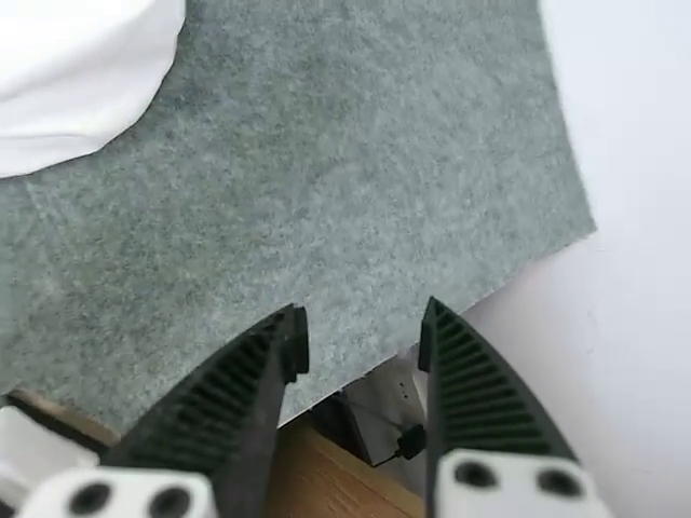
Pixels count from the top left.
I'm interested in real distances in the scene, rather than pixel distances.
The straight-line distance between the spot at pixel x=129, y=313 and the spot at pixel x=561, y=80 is 36 cm.
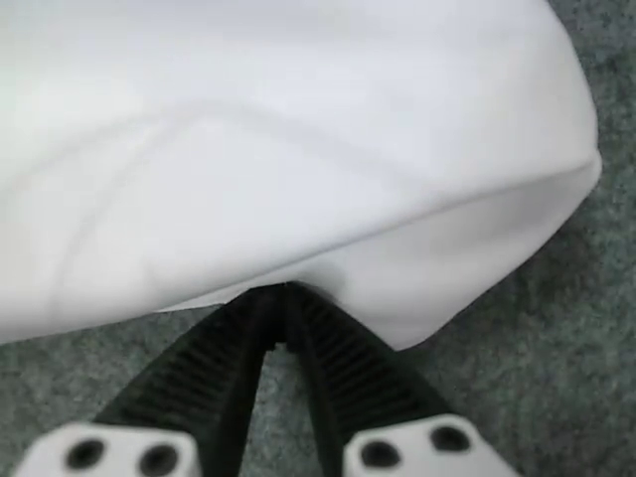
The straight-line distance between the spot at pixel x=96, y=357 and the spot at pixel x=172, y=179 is 6 cm.
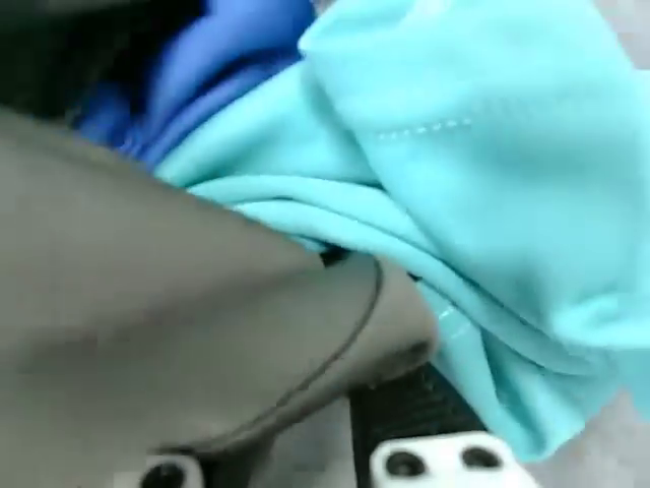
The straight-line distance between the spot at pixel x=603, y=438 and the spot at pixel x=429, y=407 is 8 cm.
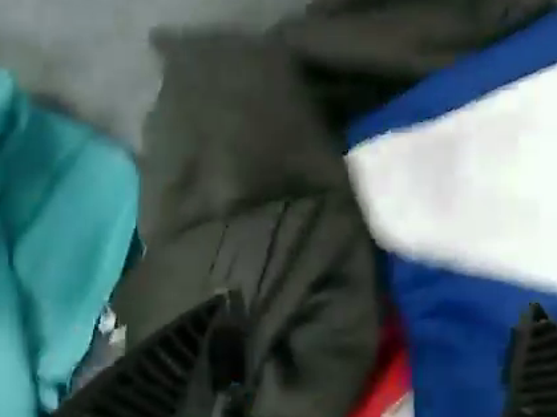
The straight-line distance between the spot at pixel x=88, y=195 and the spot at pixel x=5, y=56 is 8 cm.
